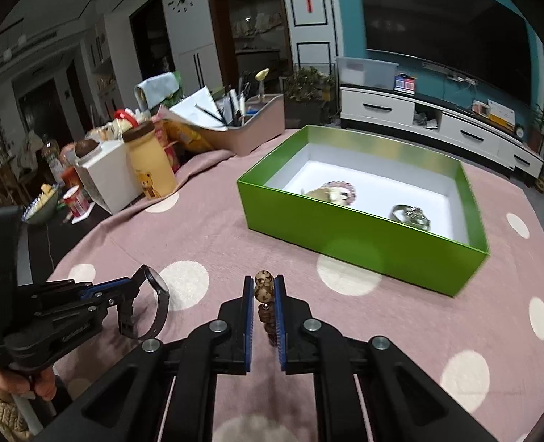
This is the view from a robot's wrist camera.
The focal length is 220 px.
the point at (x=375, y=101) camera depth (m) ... 1.411
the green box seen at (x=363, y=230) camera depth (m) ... 0.193
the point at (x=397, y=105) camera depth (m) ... 1.343
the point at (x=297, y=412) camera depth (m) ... 0.128
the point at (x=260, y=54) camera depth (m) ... 2.783
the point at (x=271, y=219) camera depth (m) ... 0.255
